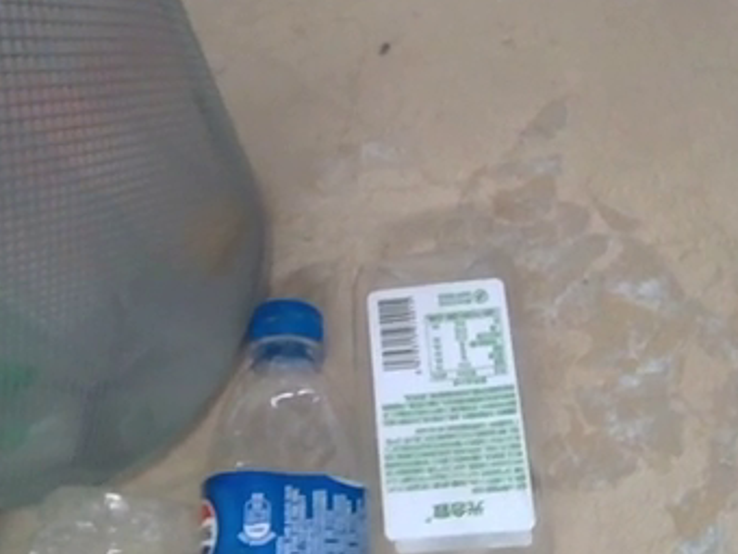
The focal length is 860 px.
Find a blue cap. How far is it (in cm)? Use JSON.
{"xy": [283, 318], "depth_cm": 34.6}
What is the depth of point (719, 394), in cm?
33.8
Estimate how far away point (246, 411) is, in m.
0.332
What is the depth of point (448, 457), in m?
0.305
